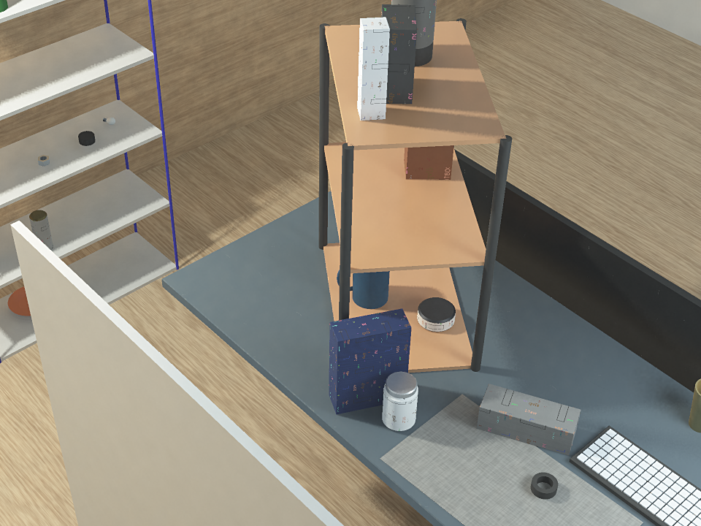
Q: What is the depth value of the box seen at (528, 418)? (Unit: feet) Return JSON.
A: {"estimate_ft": 7.4}
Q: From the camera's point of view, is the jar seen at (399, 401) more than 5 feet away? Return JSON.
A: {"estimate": true}
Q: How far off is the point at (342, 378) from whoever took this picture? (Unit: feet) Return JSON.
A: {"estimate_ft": 7.5}
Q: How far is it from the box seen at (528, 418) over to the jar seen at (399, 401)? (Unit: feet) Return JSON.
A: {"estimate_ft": 0.9}
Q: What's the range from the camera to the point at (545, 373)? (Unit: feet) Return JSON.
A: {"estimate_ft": 8.1}
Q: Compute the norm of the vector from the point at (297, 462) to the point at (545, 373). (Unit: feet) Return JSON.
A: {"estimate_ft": 3.4}
